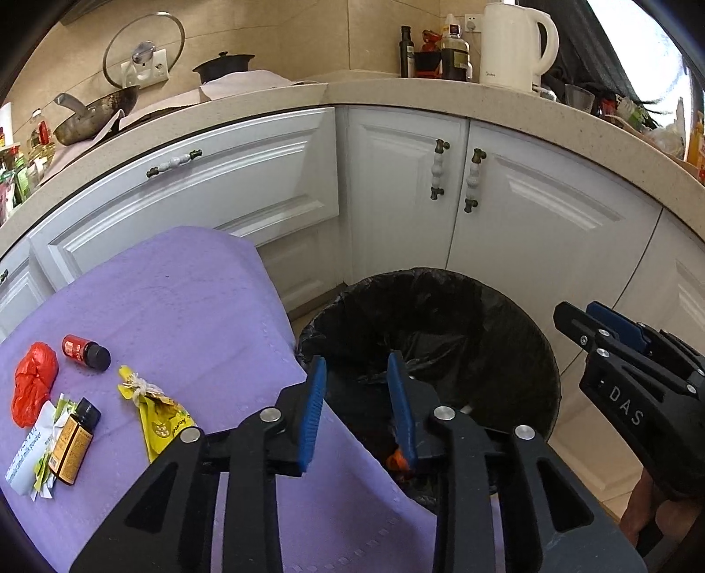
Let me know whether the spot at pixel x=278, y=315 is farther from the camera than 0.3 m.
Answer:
no
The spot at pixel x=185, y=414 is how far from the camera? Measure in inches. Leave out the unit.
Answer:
4.7
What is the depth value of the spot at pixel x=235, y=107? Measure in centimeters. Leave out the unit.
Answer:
43.1
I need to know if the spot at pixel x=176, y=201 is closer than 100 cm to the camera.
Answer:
yes
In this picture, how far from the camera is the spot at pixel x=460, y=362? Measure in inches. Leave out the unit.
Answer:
13.2
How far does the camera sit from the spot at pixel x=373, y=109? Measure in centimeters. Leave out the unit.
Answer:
49.5
